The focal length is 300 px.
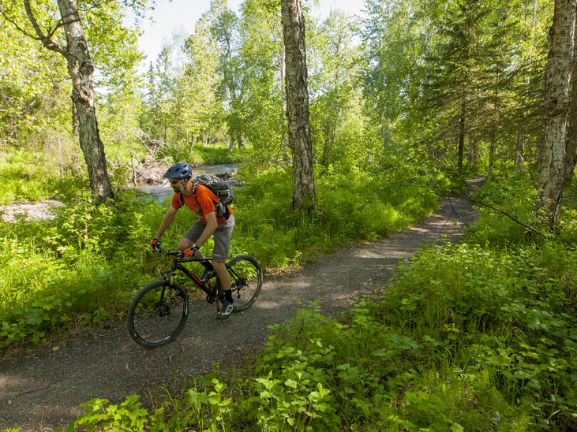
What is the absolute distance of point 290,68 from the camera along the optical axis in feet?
26.4

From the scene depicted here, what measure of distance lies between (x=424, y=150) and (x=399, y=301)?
5.23 metres

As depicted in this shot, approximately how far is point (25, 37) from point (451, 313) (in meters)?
17.6

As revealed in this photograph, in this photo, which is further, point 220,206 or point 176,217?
point 176,217

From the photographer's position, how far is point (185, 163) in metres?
4.34

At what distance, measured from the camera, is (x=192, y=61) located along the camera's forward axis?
3145 cm

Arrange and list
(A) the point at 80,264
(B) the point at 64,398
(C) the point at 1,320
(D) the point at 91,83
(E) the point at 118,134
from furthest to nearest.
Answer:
(E) the point at 118,134 → (D) the point at 91,83 → (A) the point at 80,264 → (C) the point at 1,320 → (B) the point at 64,398

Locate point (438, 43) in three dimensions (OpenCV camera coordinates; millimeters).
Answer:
(11036, -12739, 22455)

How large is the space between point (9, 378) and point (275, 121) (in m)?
12.3

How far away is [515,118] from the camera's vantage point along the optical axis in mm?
10786

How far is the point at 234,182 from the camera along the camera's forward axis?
19.9m

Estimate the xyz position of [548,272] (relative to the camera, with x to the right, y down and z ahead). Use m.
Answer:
(4.09, 0.88, 4.88)

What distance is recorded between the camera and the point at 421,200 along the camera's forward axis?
41.6 feet

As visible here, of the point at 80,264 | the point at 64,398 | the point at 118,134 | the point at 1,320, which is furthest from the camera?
the point at 118,134

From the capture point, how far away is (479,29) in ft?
55.8

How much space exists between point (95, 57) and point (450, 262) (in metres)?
16.8

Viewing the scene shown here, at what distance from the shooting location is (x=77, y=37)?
6.90 metres

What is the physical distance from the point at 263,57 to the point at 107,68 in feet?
29.1

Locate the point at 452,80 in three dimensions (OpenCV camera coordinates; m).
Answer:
(9.51, -7.87, 17.72)

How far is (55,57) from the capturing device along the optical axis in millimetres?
15640

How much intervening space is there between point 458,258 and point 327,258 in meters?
2.99

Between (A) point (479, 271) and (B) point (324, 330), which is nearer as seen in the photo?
(B) point (324, 330)

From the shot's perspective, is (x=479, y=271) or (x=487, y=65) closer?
(x=479, y=271)
